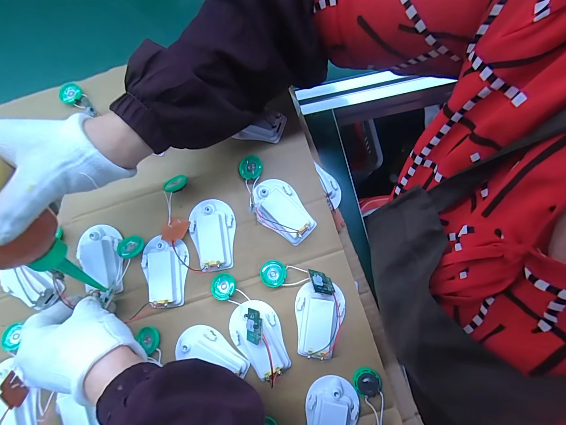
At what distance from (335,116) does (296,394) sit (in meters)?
0.351

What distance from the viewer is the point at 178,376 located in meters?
0.217

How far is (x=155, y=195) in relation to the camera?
1.118 ft

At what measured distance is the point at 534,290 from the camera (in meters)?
0.167

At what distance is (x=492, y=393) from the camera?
0.190m

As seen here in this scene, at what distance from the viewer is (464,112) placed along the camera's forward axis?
0.201m

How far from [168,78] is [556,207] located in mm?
269

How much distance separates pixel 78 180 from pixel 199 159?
5.69 inches

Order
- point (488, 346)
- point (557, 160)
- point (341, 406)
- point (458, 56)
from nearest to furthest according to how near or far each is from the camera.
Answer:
point (557, 160) → point (488, 346) → point (458, 56) → point (341, 406)

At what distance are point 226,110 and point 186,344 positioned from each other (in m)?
0.243

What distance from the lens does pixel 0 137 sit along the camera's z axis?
0.648 feet

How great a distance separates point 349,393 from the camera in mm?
290

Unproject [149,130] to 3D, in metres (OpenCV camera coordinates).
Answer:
(-0.108, -0.067, 0.227)

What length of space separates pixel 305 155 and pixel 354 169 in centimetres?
53.2

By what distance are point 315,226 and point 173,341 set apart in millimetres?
202

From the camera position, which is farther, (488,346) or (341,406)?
(341,406)

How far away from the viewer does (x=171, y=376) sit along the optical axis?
0.212 metres

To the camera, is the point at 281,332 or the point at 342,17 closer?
the point at 342,17

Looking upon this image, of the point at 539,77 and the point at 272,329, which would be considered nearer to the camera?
the point at 539,77

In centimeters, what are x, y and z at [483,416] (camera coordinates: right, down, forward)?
(14.2, 14.4, 19.7)

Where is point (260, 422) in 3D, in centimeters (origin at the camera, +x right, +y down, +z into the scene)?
(-1.7, 15.6, 20.7)

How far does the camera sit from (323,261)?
1.044 feet

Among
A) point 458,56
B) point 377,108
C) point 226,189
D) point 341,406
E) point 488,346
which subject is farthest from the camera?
point 377,108
